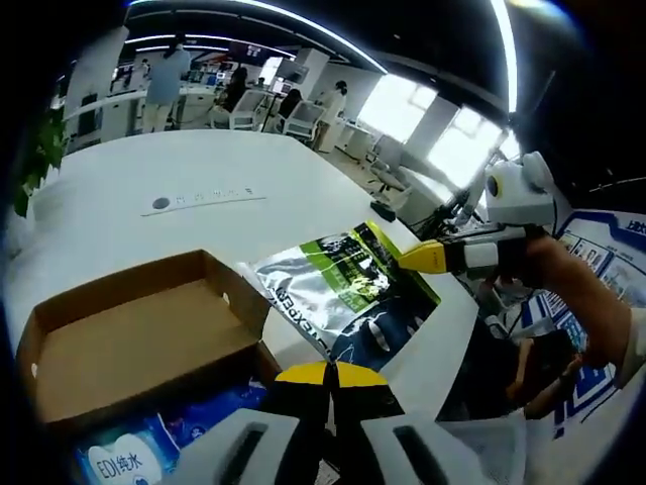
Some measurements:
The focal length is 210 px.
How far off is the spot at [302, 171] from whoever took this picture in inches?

26.6

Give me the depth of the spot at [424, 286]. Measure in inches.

8.1

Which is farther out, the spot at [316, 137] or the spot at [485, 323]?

spot at [316, 137]

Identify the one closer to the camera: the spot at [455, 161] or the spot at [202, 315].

spot at [202, 315]

